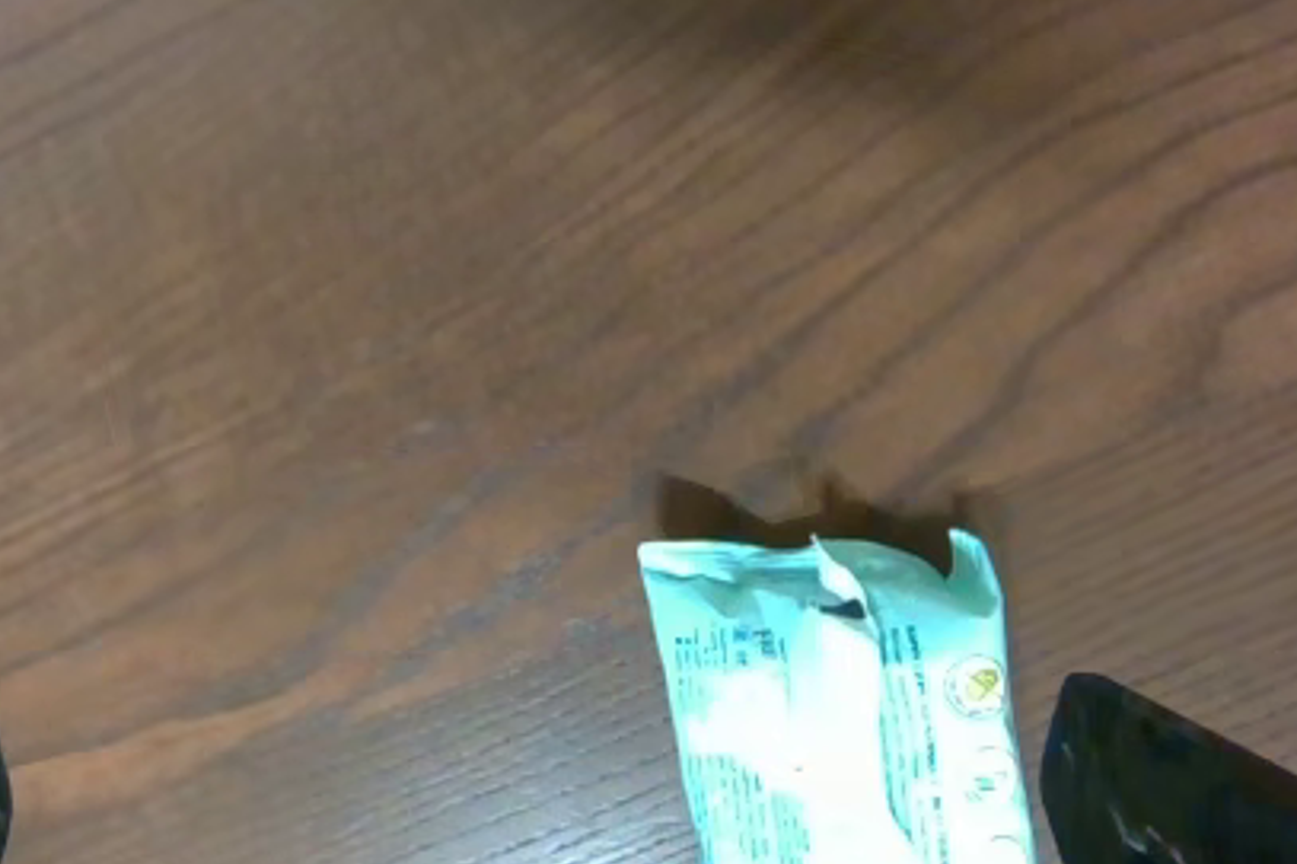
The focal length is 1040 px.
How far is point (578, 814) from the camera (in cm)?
25.8
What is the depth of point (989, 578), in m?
0.217
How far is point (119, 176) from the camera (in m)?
0.300
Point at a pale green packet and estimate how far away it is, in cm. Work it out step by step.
Pixel: (833, 651)
Edge pixels: (685, 785), (1013, 738)
Span in the image = sqrt((1013 - 685)^2 + (785 - 738)^2) = 331 px
Actual span: about 6.9 cm
Depth = focal length * actual span / span in the image = 1040 * 6.9 / 331 = 21.7 cm
